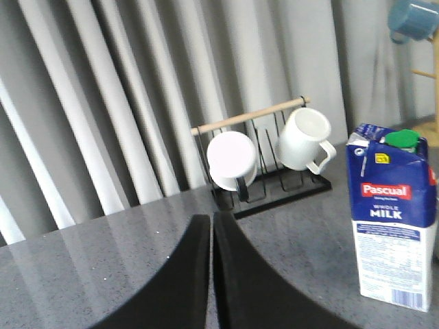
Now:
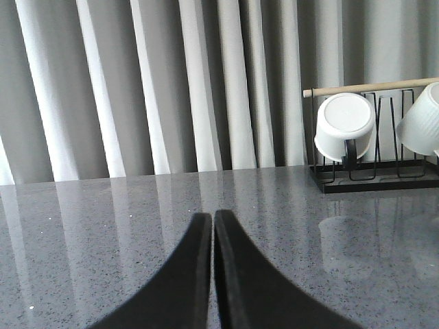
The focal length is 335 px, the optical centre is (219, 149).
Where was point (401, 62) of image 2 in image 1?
[269, 80]
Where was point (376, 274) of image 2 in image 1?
hidden
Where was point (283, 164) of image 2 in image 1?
[187, 187]
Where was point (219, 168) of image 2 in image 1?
[126, 207]
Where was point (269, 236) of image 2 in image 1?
hidden
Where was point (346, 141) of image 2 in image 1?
[236, 179]
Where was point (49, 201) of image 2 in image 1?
out of view
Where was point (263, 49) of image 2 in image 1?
[143, 88]
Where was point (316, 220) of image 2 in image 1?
hidden
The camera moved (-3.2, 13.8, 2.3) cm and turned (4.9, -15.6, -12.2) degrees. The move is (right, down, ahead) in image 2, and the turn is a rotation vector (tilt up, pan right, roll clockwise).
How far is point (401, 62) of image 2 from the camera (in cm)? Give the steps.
Match in image 1: (269, 80)
Lens distortion: small
With the camera's turn undone = (269, 80) rotated by (-4.9, 15.6, 12.2) degrees = (379, 128)
Parallax in y = 128 − 62 = 66 px
Pixels from centre = 128 − 149 = -21 px
Depth = (focal length × move down − pixels from centre × move ahead) ÷ parallax = (335 × 13.8 − (-21) × 2.3) ÷ 66 = (4623 − (-48.3)) ÷ 66 = 4671.3 ÷ 66 = 70.8 cm
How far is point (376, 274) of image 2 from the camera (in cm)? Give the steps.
Match in image 1: hidden, so can't triangulate
Depth by eye ≈ 35.4 cm
